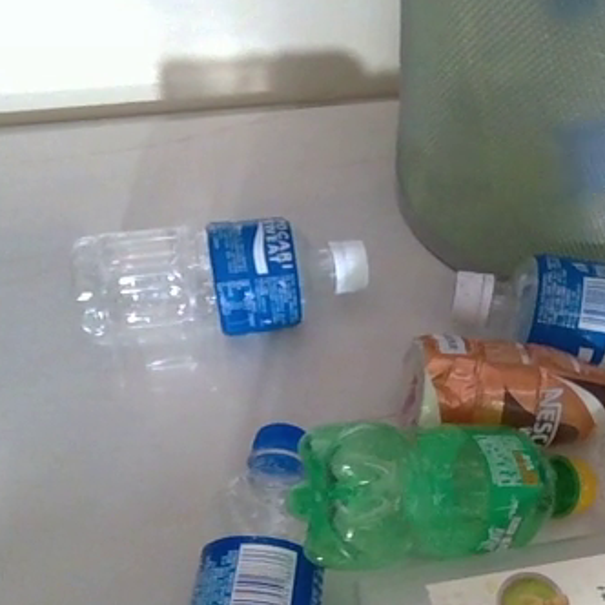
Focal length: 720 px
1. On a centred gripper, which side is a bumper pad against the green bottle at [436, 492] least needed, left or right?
left
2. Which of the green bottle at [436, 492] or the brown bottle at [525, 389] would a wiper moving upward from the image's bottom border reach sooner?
the green bottle
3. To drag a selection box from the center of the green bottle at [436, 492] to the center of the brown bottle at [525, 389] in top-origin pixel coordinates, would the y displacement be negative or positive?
negative
